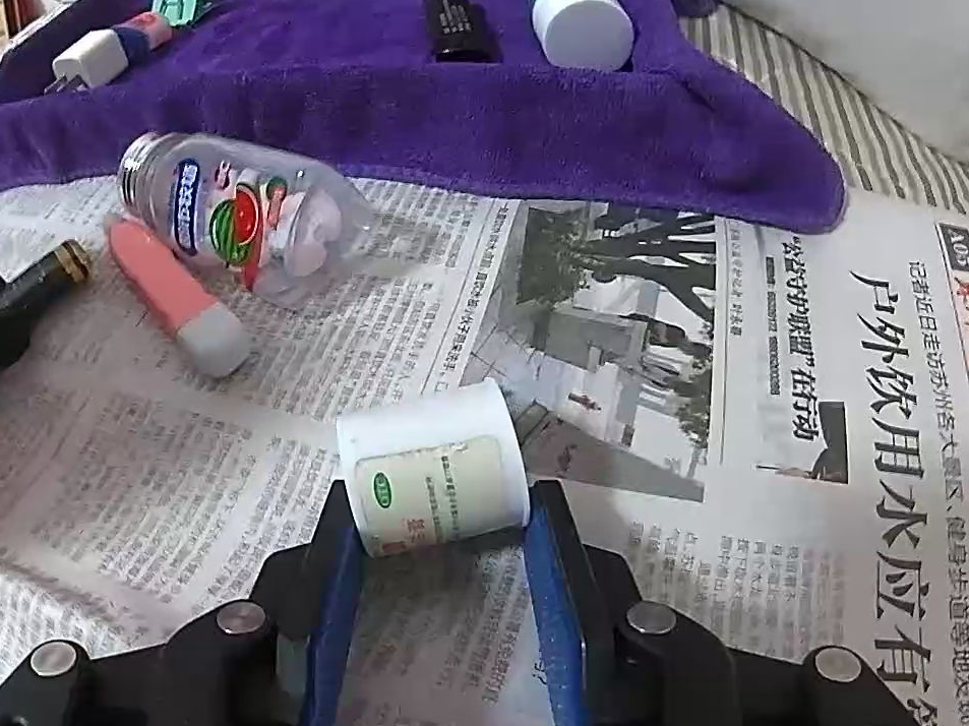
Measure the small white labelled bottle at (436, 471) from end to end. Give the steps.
Actual size: about 3.0 cm
Endpoints: (346, 493), (519, 451)
Size in the image = sqrt((519 - 346)^2 + (493 - 451)^2) = 178 px
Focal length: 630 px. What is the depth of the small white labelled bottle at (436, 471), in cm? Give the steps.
Distance = focal length * actual size / size in the image = 630 * 3.0 / 178 = 10.6 cm
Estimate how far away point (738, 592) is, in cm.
11.0
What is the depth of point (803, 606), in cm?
10.5
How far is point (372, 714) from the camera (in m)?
0.096
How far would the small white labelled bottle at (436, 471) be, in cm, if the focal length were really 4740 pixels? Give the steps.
Distance = focal length * actual size / size in the image = 4740 * 3.0 / 178 = 79.9 cm
